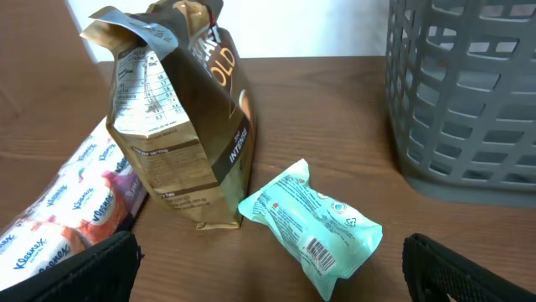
To aim the arm at the barcode, jog it 4.1 centimeters to the right and 9.1 centimeters down.
To line the gripper up with the teal packet, it needs to move 4.8 centimeters to the right.
In the pointing direction, the distance still to close between the jaws and the teal packet is 9.1 centimeters.
In this image, the depth of the barcode is roughly 20.5 centimeters.
